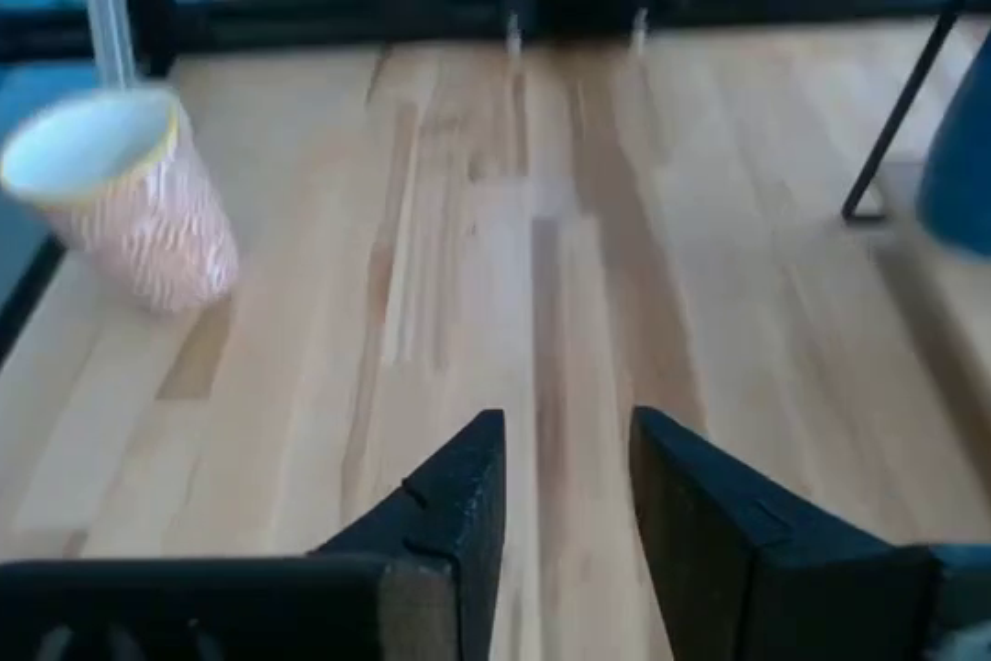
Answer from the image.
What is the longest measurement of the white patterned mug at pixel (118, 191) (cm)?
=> 12.1
